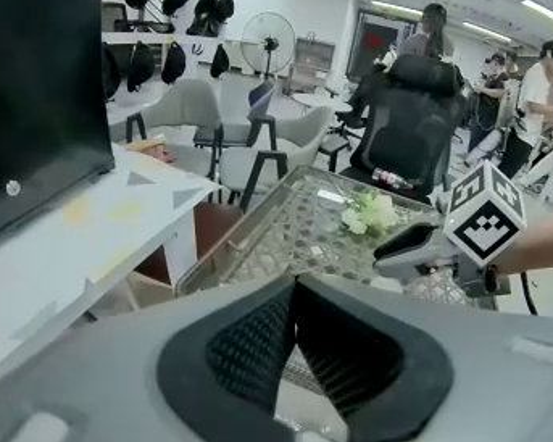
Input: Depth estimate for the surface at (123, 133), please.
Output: about 1.104 meters
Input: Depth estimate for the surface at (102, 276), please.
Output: about 0.290 meters
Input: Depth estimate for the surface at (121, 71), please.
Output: about 0.937 meters
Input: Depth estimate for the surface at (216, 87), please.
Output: about 1.720 meters
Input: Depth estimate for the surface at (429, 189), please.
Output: about 1.208 meters
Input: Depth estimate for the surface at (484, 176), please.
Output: about 0.203 meters
